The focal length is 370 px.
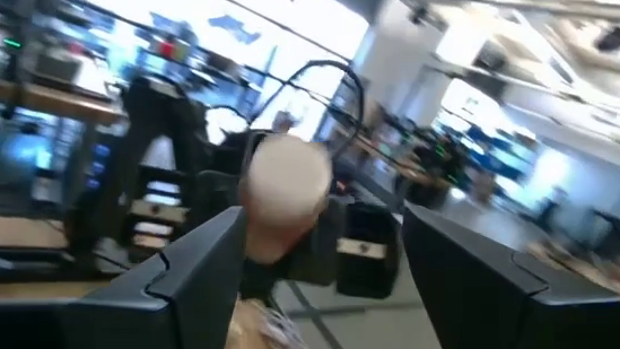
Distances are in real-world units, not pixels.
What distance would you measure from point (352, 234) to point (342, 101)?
4.447 m

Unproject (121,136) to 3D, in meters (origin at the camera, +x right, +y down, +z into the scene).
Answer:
(-0.276, -0.056, 0.525)

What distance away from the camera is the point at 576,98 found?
455.7cm

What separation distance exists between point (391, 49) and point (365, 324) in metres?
3.684

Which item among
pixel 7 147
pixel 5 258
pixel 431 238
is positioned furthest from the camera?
pixel 7 147

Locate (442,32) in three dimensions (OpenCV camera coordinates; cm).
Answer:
(169.2, -182.7, 468.5)

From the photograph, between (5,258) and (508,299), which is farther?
(5,258)

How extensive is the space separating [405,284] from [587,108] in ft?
10.945

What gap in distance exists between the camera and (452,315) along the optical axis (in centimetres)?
8.5

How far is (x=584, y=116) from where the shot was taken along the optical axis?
179.55 inches

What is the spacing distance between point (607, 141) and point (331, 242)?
545.2cm

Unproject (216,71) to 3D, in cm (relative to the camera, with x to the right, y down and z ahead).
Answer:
(-118.1, -129.4, 454.0)

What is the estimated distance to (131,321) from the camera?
0.144 feet

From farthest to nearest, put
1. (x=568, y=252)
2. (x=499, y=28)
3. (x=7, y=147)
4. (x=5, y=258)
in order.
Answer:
1. (x=499, y=28)
2. (x=568, y=252)
3. (x=7, y=147)
4. (x=5, y=258)

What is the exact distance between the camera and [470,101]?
15.654 feet

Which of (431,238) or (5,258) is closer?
(431,238)

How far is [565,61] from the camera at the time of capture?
456.8 cm

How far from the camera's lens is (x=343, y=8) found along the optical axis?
5048 mm

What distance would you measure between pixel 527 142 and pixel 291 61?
3339mm

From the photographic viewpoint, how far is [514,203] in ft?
16.321

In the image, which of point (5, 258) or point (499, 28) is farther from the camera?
point (499, 28)

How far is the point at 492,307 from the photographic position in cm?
7.1

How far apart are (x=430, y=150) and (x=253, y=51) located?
2615 mm
